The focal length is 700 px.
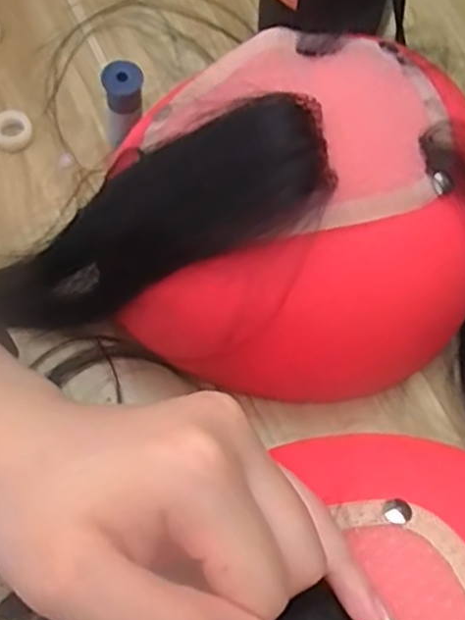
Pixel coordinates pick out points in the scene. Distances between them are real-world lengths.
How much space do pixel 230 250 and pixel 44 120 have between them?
20.5 centimetres

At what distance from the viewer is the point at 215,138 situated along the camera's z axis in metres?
0.282

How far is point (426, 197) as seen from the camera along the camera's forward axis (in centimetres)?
28.6

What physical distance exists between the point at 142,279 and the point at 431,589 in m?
0.168

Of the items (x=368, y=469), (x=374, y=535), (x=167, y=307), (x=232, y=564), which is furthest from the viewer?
(x=167, y=307)

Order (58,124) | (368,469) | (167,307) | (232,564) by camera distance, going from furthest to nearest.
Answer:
(58,124)
(167,307)
(368,469)
(232,564)

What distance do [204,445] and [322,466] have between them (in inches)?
4.43

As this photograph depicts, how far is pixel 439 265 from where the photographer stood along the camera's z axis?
0.995ft

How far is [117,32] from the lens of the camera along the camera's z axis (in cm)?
45.8

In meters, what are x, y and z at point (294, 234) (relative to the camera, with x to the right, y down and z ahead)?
(0.024, -0.029, 0.277)

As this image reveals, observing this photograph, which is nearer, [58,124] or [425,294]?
[425,294]

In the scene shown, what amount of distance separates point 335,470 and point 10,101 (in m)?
0.301

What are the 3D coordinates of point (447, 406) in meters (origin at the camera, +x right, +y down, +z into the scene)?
(0.111, 0.050, 0.364)

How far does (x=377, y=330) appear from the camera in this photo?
31.5cm

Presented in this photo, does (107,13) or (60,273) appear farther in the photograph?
(107,13)

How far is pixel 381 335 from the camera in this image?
1.044 ft

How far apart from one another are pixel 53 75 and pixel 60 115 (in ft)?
0.092

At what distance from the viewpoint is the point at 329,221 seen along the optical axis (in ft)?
0.906

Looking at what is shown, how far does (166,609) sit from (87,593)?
0.064 feet

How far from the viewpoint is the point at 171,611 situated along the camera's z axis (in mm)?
166

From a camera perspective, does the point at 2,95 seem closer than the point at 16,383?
No

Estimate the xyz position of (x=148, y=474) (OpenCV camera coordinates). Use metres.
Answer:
(-0.021, 0.042, 0.174)

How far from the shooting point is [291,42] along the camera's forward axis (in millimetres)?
299
